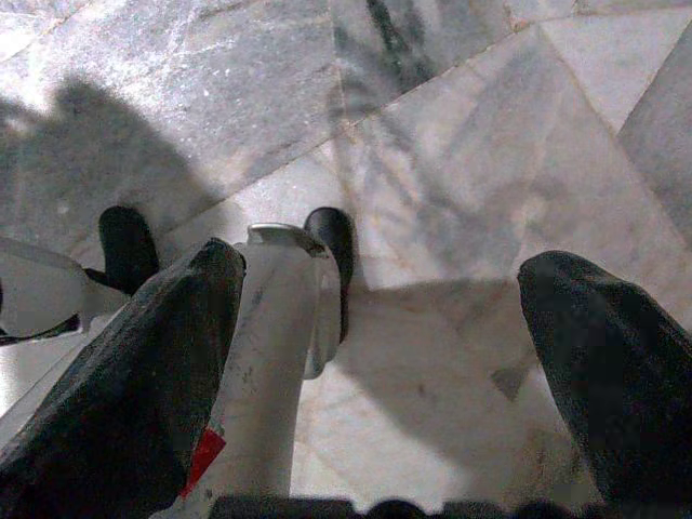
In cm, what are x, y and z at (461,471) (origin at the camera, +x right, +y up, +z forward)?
(18.6, -35.2, 70.3)

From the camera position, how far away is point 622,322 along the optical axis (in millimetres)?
70

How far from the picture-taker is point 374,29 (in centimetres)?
57.2

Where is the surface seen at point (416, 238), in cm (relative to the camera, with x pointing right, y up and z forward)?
(10.0, 2.3, 62.0)

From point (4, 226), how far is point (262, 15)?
480 millimetres

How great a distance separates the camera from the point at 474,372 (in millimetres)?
673

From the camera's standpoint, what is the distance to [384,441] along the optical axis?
2.292 ft

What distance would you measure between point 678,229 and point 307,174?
52.8 cm

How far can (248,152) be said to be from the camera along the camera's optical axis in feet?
1.991

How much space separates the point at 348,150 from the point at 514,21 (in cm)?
27.1

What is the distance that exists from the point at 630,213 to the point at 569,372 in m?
0.639

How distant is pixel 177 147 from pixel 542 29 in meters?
0.514

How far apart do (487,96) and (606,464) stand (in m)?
0.585

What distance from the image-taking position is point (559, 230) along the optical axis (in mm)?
615

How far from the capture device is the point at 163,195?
62.1 cm

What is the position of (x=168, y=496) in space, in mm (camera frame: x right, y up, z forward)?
(-29, -39, 70)

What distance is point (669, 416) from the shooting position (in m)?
0.061

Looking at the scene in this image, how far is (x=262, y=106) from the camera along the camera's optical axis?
1.951 feet
